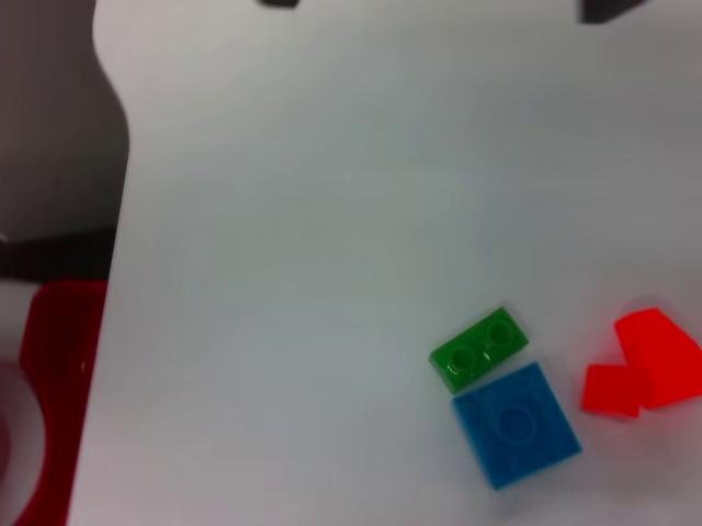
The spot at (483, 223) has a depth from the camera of 25.2 centimeters.
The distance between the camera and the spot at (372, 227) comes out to 25.3 centimeters.
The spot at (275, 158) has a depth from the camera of 26.2 centimeters.
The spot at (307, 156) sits 26.2 centimeters from the camera.
